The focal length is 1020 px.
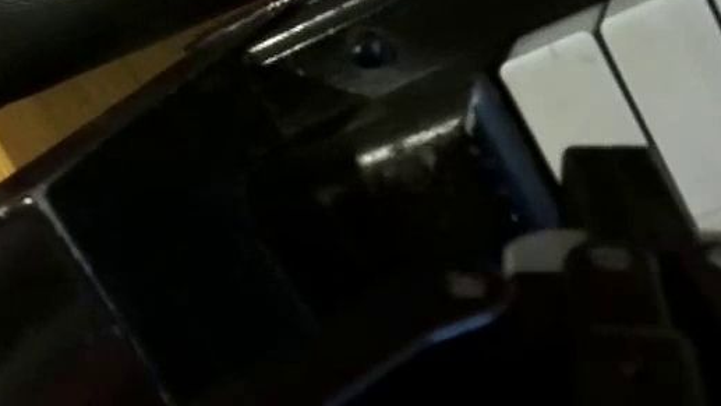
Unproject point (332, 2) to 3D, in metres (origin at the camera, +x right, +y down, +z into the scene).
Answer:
(-0.007, -0.050, 0.253)

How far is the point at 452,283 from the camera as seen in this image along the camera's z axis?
0.120m

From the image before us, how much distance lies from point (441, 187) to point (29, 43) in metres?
0.446

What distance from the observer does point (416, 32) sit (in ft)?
0.766

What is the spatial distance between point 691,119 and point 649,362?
0.384 feet

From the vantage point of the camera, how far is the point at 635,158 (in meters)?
0.160

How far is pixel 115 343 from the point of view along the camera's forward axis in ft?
0.662

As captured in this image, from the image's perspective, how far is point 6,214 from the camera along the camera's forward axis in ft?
0.645

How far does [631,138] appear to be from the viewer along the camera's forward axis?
21.1 centimetres

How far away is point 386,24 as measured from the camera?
0.770 feet

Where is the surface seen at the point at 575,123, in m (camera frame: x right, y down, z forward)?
(0.045, -0.017, 0.213)

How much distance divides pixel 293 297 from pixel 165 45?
0.450m

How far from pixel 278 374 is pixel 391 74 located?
0.467 ft

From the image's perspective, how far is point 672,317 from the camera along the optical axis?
12.7 centimetres

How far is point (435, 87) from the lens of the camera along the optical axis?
0.748 feet

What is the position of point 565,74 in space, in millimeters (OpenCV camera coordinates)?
(43, -27, 209)
